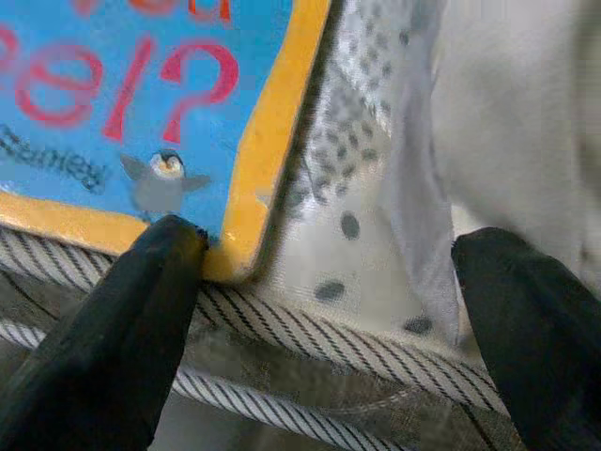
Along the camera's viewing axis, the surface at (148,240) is 8 cm out.
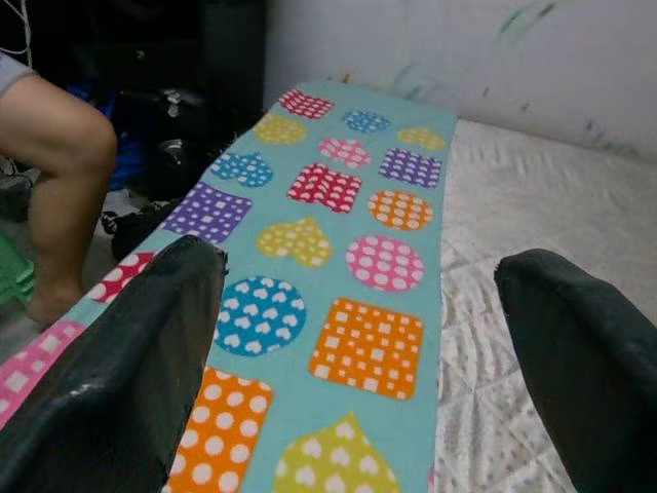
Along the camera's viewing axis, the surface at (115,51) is 100 cm out.
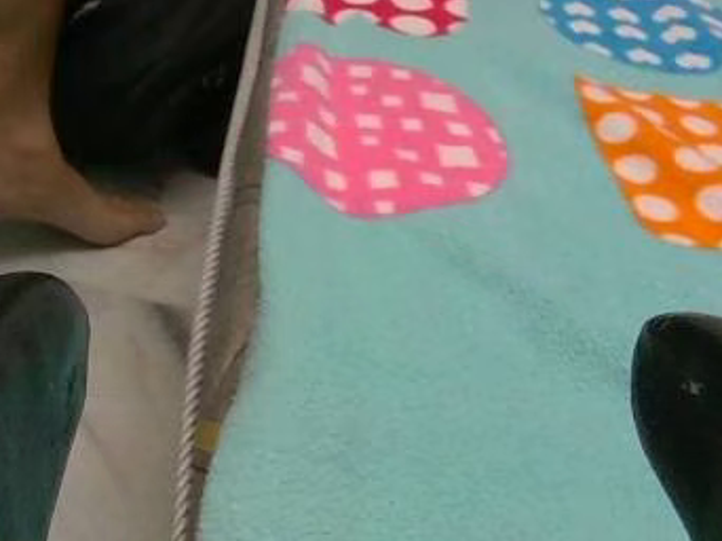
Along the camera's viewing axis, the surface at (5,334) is 8 cm out.
